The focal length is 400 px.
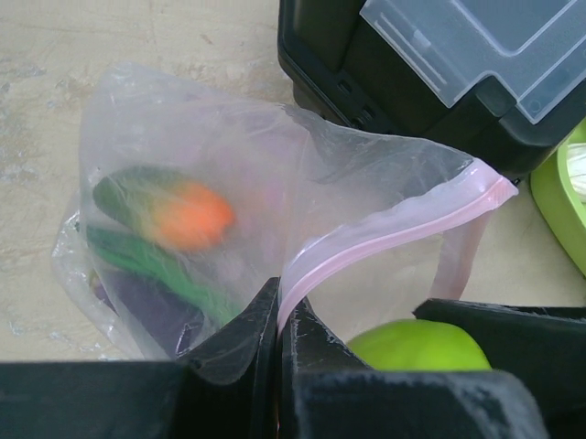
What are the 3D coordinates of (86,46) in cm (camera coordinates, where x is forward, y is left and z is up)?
(39.7, 20.5, 17.3)

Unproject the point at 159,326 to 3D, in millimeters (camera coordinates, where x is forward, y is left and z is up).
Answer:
(346, 116, -93)

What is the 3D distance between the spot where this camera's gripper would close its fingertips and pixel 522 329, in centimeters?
10.3

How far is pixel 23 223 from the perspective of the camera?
37.5 centimetres

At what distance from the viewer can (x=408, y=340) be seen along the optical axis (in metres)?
0.154

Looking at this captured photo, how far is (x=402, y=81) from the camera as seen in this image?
22.3 cm

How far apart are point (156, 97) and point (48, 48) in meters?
0.118

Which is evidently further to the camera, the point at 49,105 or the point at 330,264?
the point at 49,105

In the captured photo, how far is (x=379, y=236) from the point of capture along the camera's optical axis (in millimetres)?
135

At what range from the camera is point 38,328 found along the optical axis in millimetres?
365

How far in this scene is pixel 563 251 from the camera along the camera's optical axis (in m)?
0.400

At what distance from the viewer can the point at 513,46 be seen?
0.195m

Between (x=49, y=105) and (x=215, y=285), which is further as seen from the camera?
(x=49, y=105)

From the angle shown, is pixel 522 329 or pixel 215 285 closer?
pixel 522 329

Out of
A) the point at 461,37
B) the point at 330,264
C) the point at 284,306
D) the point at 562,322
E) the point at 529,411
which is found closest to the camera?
the point at 529,411

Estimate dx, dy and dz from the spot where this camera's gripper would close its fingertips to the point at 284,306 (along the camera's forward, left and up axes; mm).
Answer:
(-37, 0, 1)

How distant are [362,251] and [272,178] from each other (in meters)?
0.241

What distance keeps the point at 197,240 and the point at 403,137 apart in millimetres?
194

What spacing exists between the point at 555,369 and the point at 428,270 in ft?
0.726

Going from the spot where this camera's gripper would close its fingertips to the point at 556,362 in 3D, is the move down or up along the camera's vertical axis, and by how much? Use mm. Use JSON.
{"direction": "down", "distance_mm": 36}

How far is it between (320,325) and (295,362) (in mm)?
25

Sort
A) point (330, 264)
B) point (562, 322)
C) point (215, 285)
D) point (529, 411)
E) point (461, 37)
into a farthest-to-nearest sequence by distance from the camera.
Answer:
point (215, 285)
point (461, 37)
point (562, 322)
point (330, 264)
point (529, 411)

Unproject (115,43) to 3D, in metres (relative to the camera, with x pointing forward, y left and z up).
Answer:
(0.399, 0.177, 0.176)

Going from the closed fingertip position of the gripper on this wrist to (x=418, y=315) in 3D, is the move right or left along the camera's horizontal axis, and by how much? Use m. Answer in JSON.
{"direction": "right", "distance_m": 0.062}

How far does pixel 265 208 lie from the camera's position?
36.0 centimetres

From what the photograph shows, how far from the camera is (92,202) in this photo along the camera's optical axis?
37.4 centimetres

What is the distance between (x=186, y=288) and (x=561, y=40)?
313mm
